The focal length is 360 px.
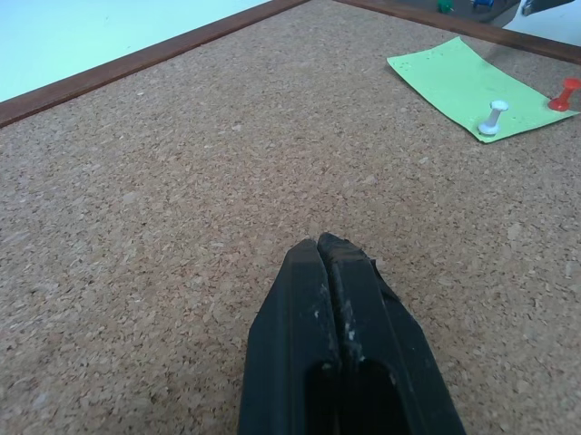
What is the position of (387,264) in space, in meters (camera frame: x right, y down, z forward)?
(0.029, 0.013, 0.108)

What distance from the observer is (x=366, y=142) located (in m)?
0.146

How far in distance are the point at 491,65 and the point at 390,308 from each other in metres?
0.176

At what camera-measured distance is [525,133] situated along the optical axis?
14.9cm

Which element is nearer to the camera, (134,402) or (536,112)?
(134,402)

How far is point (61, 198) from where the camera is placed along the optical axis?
0.128 metres

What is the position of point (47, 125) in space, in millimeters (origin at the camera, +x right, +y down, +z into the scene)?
(-109, -43, 157)

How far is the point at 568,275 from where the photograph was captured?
0.104 metres

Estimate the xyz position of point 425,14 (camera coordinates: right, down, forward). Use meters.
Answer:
(0.089, -0.137, 0.231)

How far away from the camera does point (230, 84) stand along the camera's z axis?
177 millimetres

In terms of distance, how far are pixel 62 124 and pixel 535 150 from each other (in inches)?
7.98

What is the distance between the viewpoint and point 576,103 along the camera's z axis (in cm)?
16.6

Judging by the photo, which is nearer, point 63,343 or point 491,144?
point 63,343

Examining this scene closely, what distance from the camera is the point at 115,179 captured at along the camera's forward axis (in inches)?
5.27

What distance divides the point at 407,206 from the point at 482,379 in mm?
58

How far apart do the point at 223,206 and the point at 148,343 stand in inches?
1.99

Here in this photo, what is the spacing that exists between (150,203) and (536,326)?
0.410ft

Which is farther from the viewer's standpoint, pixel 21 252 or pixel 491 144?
pixel 491 144

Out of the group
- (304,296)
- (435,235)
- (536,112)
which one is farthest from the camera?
(536,112)

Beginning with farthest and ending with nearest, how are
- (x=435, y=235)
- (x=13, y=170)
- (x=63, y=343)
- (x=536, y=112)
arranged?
(x=536, y=112), (x=13, y=170), (x=435, y=235), (x=63, y=343)

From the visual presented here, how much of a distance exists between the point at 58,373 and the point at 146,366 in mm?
22

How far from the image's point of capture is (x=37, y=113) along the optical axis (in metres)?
0.164

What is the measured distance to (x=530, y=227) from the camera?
11.6 centimetres
